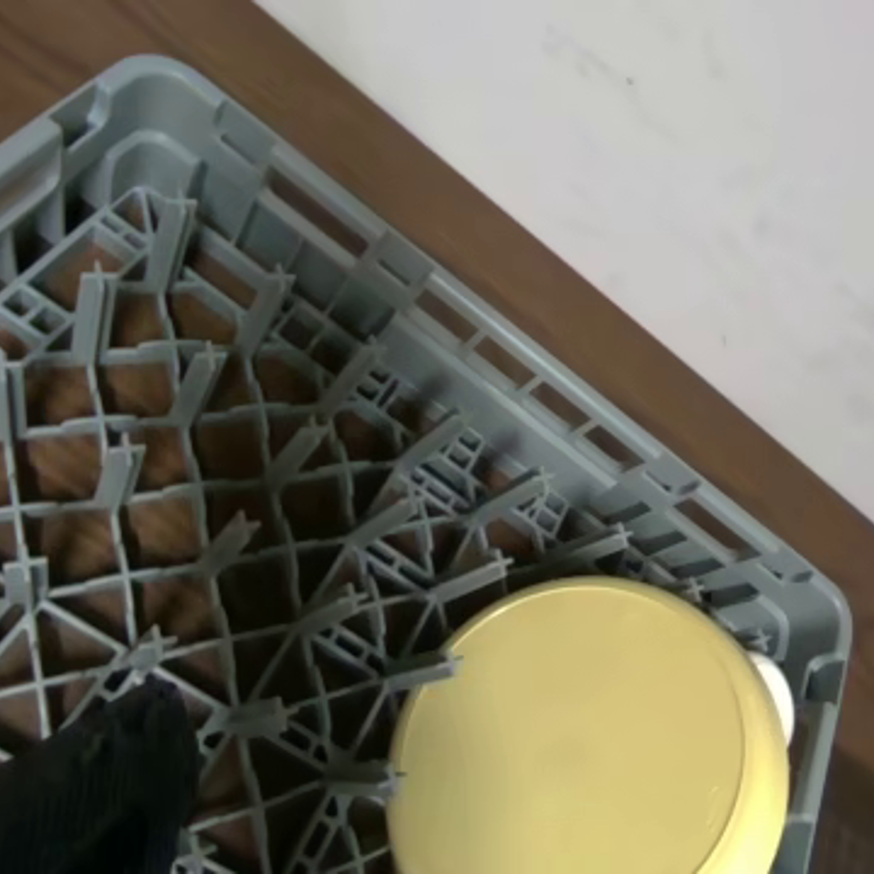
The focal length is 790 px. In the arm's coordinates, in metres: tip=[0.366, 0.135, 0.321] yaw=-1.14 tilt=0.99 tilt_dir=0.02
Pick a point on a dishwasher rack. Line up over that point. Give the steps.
Dishwasher rack: pixel (120, 486)
Going straight down, the gripper lands at: (149, 762)
Offset right in the image ≈ -0.037 m
Offset up in the image ≈ 0.117 m
Image right, in the arm's axes = (cos(yaw), sin(yaw)) = (cos(-1.14), sin(-1.14)) = (0.418, -0.909)
Image up, in the arm's axes = (-sin(yaw), cos(yaw)) = (0.909, 0.418)
Move = offset right × image right + offset up × image up = -0.037 × (0.418, -0.909) + 0.117 × (0.909, 0.418) = (0.091, 0.083) m
Goal = tip + move = (0.366, 0.135) + (0.091, 0.083) = (0.457, 0.218) m
Distance to move = √(0.091² + 0.083²) = 0.123 m
Lined up before the move (within 0.02 m)? 0.123 ≥ 0.02, so no
